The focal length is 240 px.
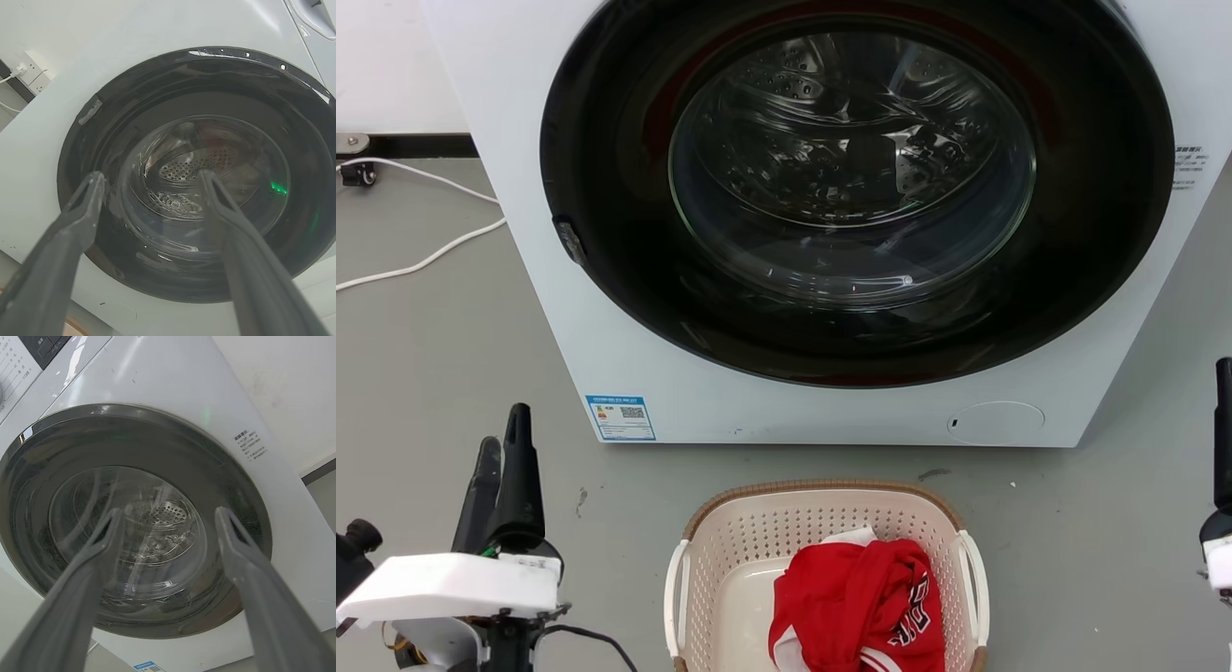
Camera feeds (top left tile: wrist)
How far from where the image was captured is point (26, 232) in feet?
1.67

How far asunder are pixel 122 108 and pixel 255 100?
188 mm

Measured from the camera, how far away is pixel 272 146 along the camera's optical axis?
0.40m

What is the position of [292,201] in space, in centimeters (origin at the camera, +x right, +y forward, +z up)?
(21.8, 43.4, -5.9)

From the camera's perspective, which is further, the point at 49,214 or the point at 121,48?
the point at 49,214

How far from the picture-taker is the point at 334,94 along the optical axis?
0.38m

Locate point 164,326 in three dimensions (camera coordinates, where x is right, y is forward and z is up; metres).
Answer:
(-0.010, 0.639, -0.419)

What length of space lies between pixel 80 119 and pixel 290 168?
0.34 meters

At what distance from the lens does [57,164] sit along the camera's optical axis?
42.2 centimetres

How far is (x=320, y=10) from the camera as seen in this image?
32.8cm

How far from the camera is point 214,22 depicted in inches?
12.64

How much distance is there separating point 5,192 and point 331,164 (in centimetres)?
58.1

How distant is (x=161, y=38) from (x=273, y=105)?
0.592ft

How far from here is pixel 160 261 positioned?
50.0 centimetres

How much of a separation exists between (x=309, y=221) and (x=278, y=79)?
0.853 feet

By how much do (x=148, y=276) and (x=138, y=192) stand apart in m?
0.18

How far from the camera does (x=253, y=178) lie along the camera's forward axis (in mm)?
461

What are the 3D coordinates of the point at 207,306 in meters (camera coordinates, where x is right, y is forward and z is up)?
(0.094, 0.587, -0.334)

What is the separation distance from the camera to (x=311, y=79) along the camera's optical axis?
0.33 m

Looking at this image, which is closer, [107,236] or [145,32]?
[145,32]

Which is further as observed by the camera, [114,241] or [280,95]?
[114,241]
